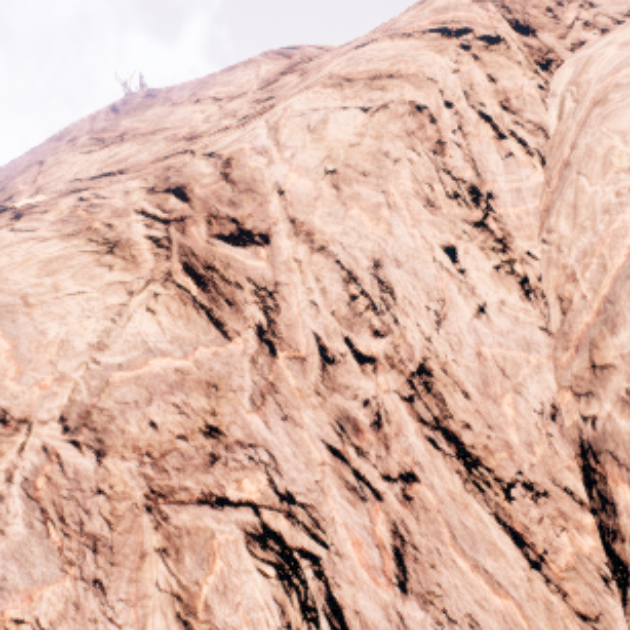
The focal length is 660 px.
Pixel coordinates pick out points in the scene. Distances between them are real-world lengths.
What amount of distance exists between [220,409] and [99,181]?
2969 mm

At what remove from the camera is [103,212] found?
334 centimetres

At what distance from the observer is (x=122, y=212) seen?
3311 mm

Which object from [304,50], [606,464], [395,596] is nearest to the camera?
[395,596]

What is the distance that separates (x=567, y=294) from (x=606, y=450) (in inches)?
28.3

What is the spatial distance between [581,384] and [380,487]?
92 cm

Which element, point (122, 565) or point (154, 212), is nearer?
point (122, 565)

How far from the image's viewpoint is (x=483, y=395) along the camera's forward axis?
8.75ft

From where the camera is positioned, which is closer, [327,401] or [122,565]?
[122,565]

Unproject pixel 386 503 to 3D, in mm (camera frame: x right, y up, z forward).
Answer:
(225, -557, 2151)

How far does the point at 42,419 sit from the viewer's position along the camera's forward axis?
1871 millimetres

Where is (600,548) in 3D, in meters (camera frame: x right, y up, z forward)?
(0.94, -0.74, 2.30)

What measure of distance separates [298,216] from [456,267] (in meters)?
0.84

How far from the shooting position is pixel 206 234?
3.15 metres

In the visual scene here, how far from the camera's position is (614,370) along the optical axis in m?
2.39

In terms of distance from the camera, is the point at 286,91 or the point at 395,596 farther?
the point at 286,91

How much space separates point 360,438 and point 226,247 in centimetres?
120

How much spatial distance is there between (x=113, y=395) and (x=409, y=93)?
285 centimetres

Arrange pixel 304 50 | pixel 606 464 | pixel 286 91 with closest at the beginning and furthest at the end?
pixel 606 464, pixel 286 91, pixel 304 50

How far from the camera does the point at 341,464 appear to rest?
221 cm

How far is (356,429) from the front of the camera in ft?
7.81

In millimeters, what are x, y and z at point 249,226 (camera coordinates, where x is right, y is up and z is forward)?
(-326, 455, 3264)

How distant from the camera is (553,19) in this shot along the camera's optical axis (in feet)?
14.8
